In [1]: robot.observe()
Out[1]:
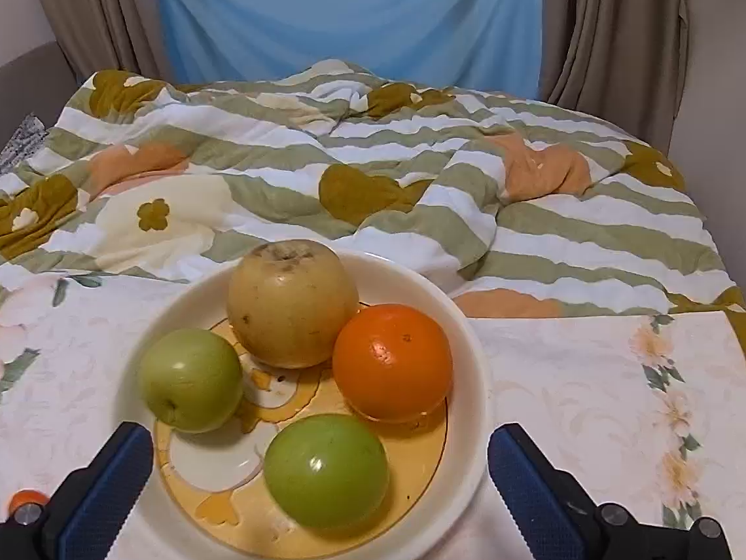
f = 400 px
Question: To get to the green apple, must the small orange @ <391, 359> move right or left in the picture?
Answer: left

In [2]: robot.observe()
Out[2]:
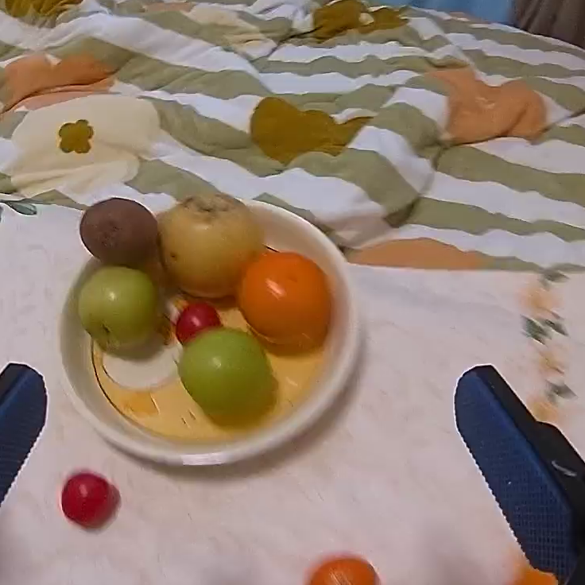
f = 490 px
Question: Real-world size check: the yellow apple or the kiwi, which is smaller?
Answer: kiwi

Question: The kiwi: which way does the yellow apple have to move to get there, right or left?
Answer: left

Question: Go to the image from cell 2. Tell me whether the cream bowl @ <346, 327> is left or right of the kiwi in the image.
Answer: right

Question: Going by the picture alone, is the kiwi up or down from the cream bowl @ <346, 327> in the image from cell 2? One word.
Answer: up

